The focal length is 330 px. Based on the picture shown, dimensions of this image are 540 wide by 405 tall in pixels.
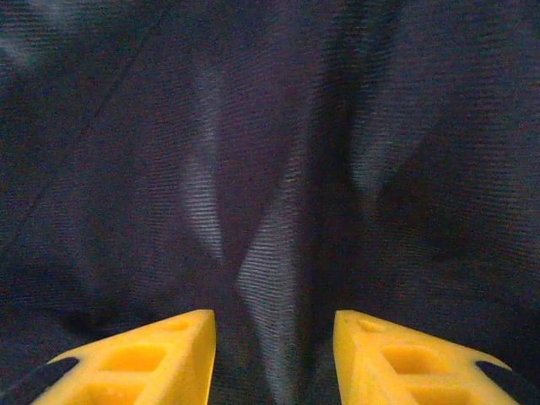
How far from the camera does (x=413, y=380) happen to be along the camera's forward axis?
58 mm

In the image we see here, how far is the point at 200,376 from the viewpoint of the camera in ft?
0.255

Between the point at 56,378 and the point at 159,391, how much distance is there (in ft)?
0.065

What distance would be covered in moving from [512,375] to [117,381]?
2.80 inches

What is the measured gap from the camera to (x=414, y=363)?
0.072m

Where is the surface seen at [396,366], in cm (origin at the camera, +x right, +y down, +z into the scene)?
(2.7, 3.6, 7.1)

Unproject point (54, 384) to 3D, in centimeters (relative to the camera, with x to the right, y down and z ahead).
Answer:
(-3.8, 3.2, 5.7)

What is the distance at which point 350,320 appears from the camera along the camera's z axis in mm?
82

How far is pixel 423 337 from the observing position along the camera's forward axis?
73 millimetres

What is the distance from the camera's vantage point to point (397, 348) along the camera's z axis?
7.0 centimetres

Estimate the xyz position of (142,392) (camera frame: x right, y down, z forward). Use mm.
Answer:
(-21, 32, 55)

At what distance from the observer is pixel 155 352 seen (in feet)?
0.234

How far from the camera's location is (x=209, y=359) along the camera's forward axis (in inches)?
3.45

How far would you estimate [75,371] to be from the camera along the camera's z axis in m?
0.061
